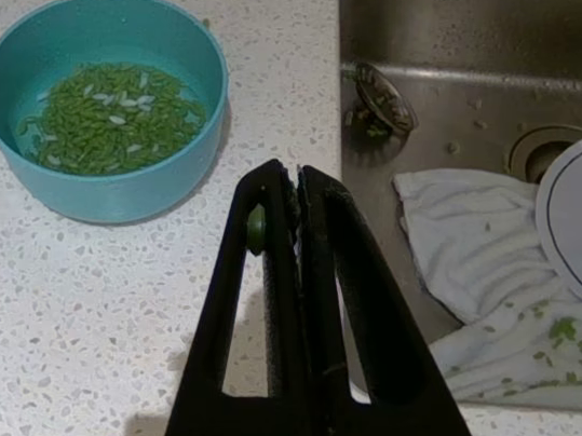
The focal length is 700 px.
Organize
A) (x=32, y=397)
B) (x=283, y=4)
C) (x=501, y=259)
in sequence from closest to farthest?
(x=32, y=397)
(x=283, y=4)
(x=501, y=259)

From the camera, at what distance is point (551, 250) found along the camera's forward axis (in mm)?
585

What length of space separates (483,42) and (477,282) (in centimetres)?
22.8

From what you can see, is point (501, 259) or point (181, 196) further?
point (501, 259)

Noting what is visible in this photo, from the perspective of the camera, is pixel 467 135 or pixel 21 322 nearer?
pixel 21 322

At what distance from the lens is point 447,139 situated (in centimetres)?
66.1

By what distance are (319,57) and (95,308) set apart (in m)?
0.193

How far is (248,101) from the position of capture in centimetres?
38.1

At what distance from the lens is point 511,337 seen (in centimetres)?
54.2

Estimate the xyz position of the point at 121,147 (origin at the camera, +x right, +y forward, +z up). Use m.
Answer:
(-0.086, 0.342, 0.035)

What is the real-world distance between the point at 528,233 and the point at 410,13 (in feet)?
0.718

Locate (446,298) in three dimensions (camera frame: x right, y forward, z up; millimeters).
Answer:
(124, 576, -65)

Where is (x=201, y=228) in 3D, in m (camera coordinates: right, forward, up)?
(-0.044, 0.336, -0.005)

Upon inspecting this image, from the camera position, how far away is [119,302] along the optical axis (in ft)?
1.022

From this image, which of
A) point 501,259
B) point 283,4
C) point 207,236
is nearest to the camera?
point 207,236

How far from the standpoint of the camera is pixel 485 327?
1.802 feet

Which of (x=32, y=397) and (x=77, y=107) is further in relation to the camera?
(x=77, y=107)

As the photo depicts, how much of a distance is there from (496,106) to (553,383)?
27.0 cm

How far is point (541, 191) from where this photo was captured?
606 mm

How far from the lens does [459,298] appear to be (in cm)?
57.6

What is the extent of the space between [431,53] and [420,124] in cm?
6.8

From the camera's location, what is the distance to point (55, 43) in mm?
345

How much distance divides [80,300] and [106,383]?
41 mm
